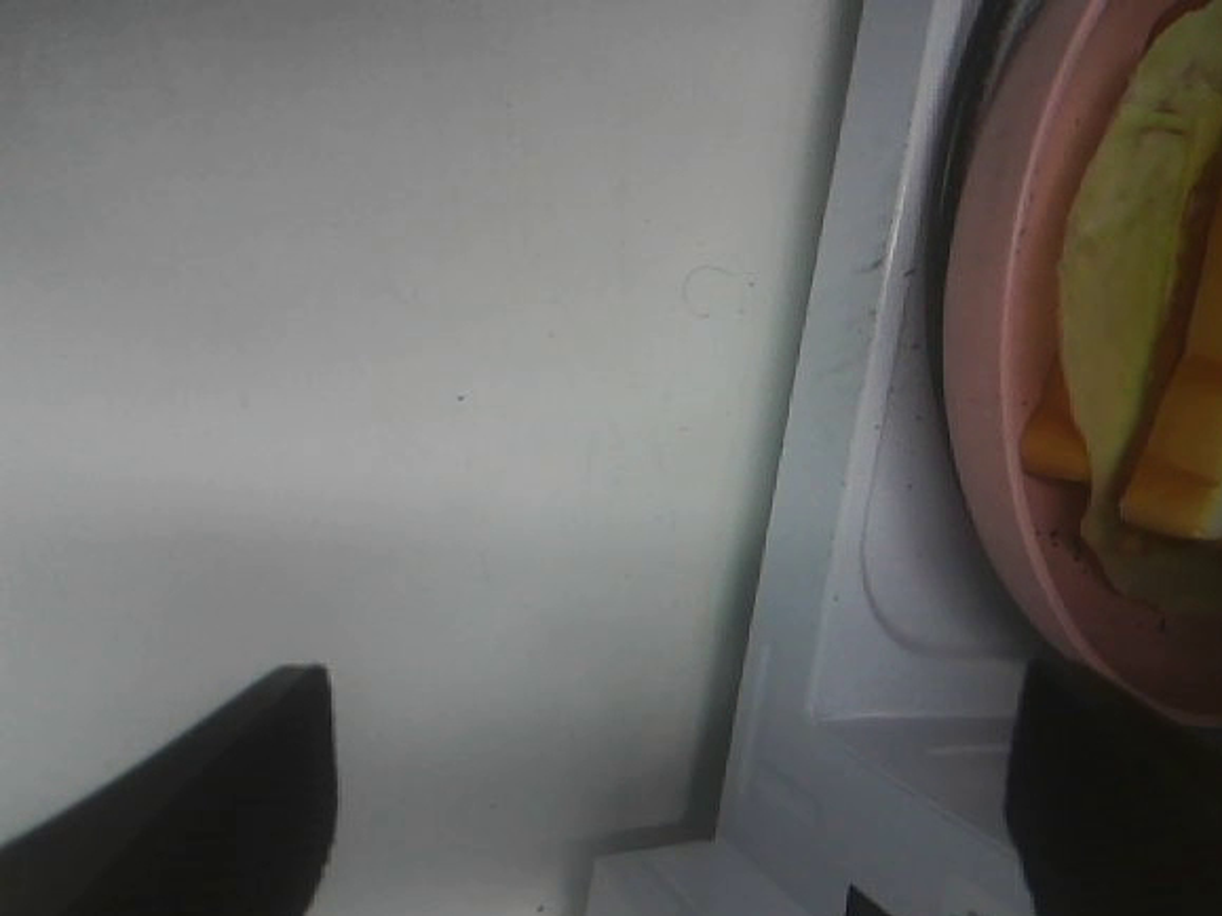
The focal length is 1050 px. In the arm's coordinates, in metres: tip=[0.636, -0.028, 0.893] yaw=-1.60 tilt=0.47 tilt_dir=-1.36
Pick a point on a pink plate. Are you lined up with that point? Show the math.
Pink plate: at (1212, 670)
Going straight down, the gripper lands at: (385, 455)
Gap right in the image ≈ 0.184 m
Gap up in the image ≈ -0.055 m
Image right, in the arm's axes = (cos(yaw), sin(yaw)) = (cos(-1.60), sin(-1.60)) = (-0.029, -1.000)
Image up, in the arm's axes = (-sin(yaw), cos(yaw)) = (1.000, -0.029)
Move = gap right × image right + gap up × image up = 0.184 × (-0.029, -1.000) + (-0.055) × (1.000, -0.029) = (-0.060, -0.182) m
New position = tip + move = (0.636, -0.028) + (-0.060, -0.182) = (0.576, -0.210) m
Length of the move = √((-0.060)² + (-0.182)²) = 0.192 m
Lined up (within 0.02 m)? 0.192 ≥ 0.02, so no
